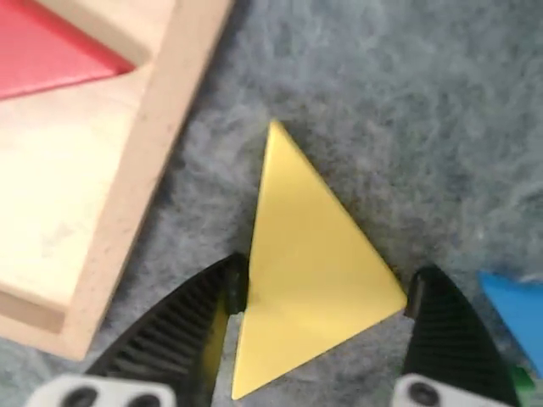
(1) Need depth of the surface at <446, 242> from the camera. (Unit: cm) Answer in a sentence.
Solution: Along the camera's viewing axis, the surface at <446, 242> is 11.1 cm out.
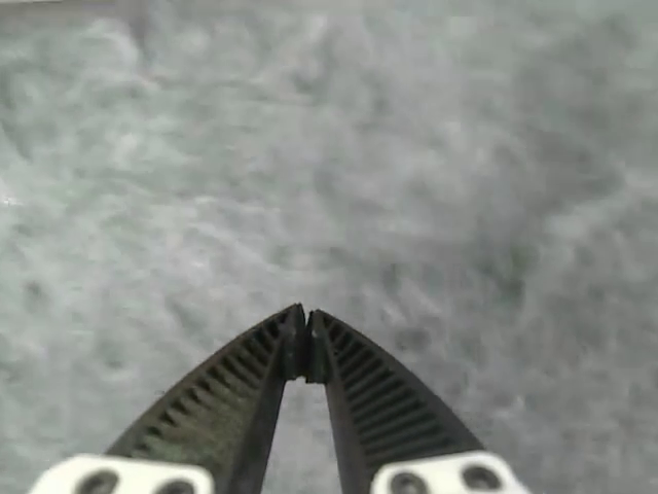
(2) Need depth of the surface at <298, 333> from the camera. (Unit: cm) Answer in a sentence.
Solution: Along the camera's viewing axis, the surface at <298, 333> is 12.0 cm out.
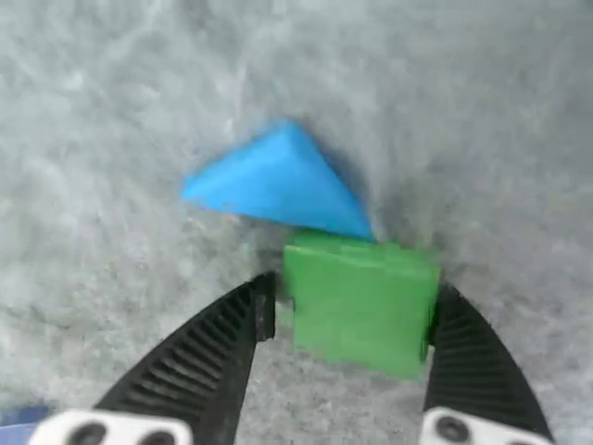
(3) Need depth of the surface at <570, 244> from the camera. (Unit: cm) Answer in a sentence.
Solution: Along the camera's viewing axis, the surface at <570, 244> is 11.2 cm out.
